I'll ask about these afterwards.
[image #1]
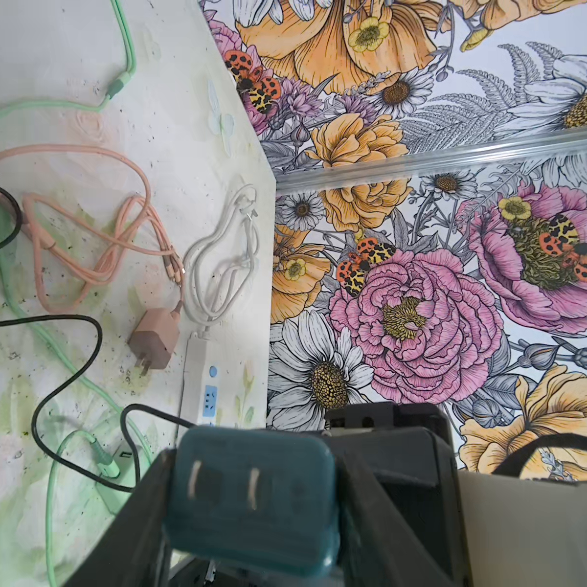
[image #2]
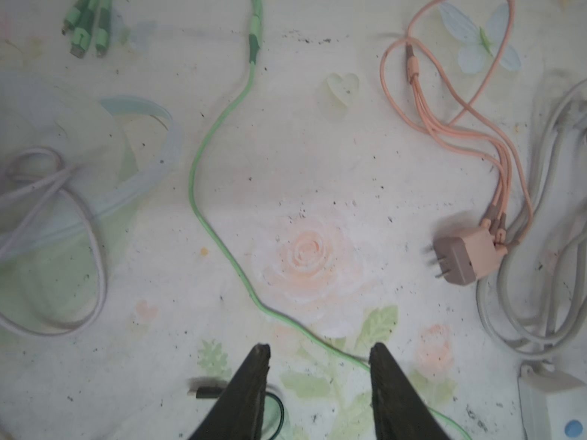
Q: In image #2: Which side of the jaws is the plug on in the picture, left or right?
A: right
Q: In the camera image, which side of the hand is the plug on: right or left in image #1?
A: left
